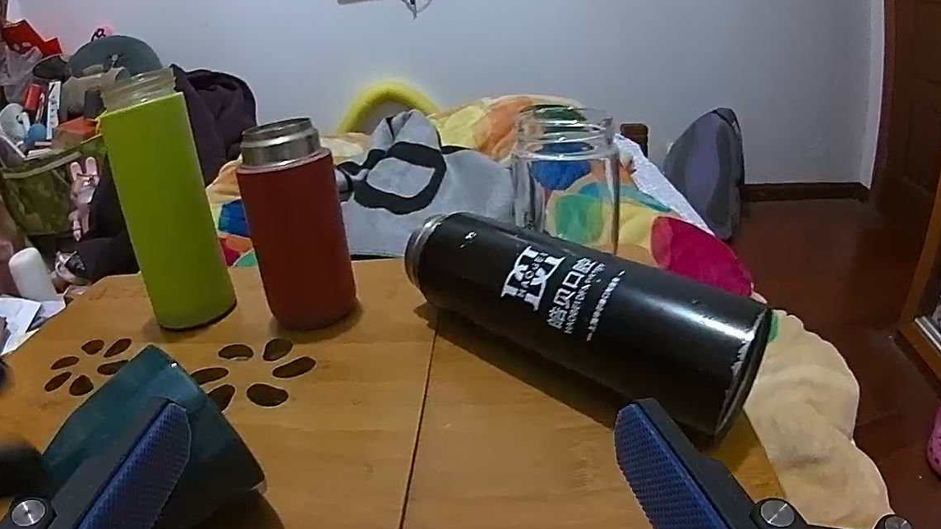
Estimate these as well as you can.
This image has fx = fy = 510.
Looking at the picture, what's the actual width of the red bottle near (288, 178) (centimetres)? Leave out the unit.
Answer: 5.8
Check the length of the red bottle near (288, 178). Measure in centimetres. Leave out the unit.
Answer: 13.2
Estimate the distance from the camera to the green bottle near (146, 123). Measure in centimetres. Leave out the unit.
Answer: 29.0
Any idea how far the red bottle near (288, 178) is from the green bottle near (146, 123) (centimetres)? Leave out the unit.
Answer: 10.7
